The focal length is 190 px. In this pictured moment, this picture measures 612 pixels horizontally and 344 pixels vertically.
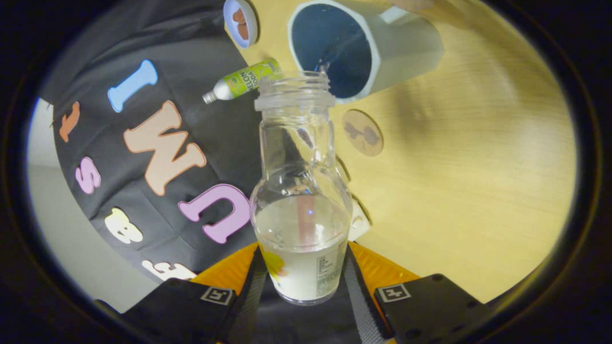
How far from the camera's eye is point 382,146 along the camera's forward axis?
0.942ft

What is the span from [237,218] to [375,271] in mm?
826

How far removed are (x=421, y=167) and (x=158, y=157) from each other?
0.880m

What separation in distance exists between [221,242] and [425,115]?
0.986 m

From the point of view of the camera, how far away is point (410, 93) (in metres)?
0.179

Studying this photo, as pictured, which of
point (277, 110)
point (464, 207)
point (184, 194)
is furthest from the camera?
point (184, 194)

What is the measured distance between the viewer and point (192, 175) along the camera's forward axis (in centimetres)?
69.1

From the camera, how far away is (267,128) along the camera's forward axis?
8.8cm

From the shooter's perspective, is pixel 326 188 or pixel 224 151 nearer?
pixel 326 188

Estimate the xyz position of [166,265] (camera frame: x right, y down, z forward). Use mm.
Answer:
(-831, 637, 737)

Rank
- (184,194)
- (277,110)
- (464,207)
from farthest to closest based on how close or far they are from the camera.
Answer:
(184,194) > (464,207) > (277,110)

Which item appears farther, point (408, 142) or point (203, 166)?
point (203, 166)

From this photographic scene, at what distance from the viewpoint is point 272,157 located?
0.301ft

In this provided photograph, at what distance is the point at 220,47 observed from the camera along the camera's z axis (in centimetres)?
54.8

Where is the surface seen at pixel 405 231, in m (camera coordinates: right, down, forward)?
(0.240, 0.165, 0.386)

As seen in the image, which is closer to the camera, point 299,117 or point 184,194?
point 299,117

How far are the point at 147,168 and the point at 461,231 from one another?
104.2 centimetres

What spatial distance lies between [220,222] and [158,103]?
2.231 ft

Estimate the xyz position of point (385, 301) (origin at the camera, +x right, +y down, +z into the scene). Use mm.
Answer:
(35, 67, 59)

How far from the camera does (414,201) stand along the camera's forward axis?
29.9 centimetres

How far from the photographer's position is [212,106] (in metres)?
0.642

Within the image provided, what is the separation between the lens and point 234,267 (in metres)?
0.101
